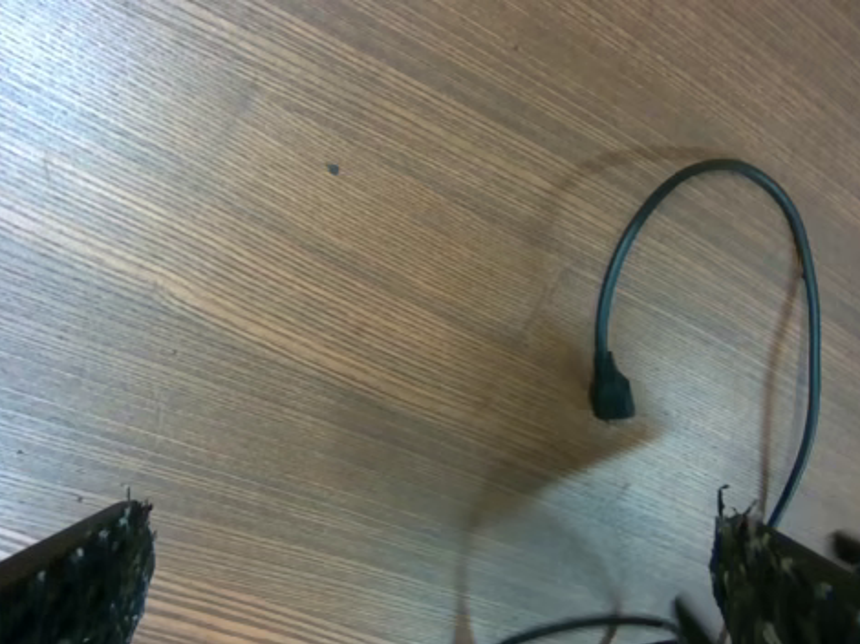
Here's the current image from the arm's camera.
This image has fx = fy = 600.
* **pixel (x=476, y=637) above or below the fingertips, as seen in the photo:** below
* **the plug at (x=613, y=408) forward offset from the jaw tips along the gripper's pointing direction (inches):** 7.9
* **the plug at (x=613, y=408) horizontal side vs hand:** right
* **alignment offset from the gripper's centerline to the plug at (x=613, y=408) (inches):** right: 3.7 and down: 4.2
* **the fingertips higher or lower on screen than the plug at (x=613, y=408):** lower
